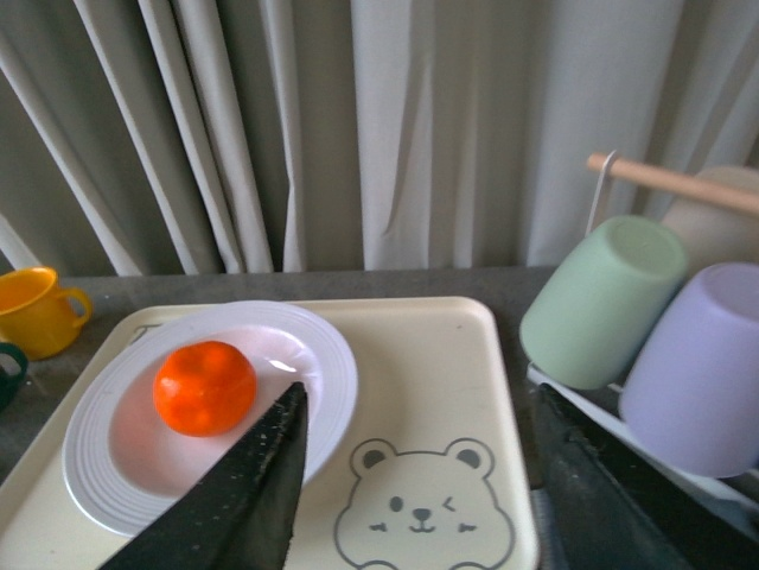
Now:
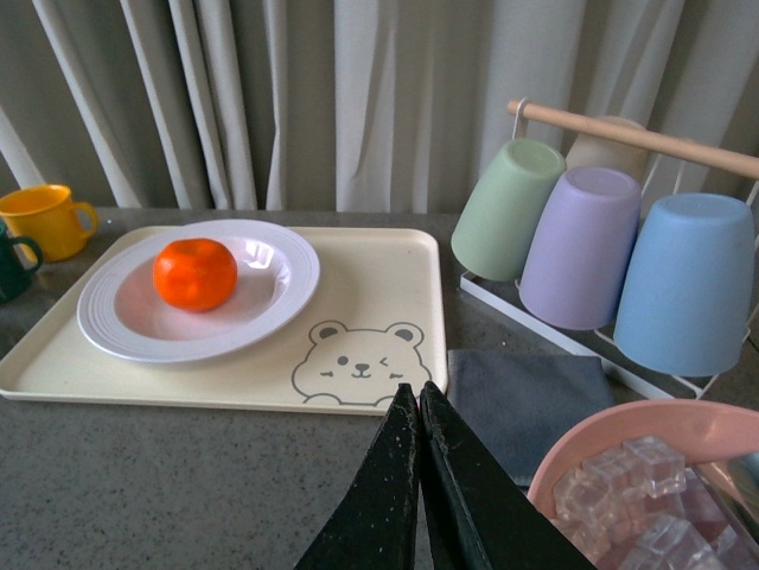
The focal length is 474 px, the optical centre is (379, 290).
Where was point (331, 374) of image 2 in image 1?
[384, 528]
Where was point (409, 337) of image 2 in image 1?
[476, 462]
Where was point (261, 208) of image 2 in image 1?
[278, 270]
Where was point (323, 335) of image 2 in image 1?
[367, 463]
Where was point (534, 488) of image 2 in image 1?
out of view
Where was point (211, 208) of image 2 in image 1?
[221, 273]
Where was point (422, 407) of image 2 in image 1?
on the gripper
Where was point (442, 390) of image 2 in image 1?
[533, 556]
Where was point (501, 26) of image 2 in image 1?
[562, 50]
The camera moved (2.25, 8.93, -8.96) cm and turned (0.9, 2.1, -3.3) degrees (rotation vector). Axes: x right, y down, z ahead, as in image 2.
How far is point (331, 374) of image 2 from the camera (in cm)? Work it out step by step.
Match in image 1: (384, 528)
Lens distortion: small
Corrected for the turn = (384, 528) rotated by (-0.9, -2.1, 3.3) degrees = (353, 537)
Disparity in y = 537 - 374 = 163 px
Pixels from centre = 537 - 290 = 247 px
Depth = (focal length · move down - pixels from centre · move ahead) / disparity = (474 · 8.93 - 247 · (-8.96)) / 163 = (4232.82 - (-2213.12)) / 163 = 6445.94 / 163 = 39.5 cm
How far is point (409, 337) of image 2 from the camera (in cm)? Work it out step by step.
Match in image 1: (476, 462)
Lens distortion: small
Corrected for the turn = (476, 462) rotated by (-0.9, -2.1, 3.3) degrees = (448, 474)
Disparity in y = 474 - 337 = 137 px
Pixels from centre = 474 - 290 = 184 px
Depth = (focal length · move down - pixels from centre · move ahead) / disparity = (474 · 8.93 - 184 · (-8.96)) / 137 = (4232.82 - (-1648.64)) / 137 = 5881.46 / 137 = 42.9 cm
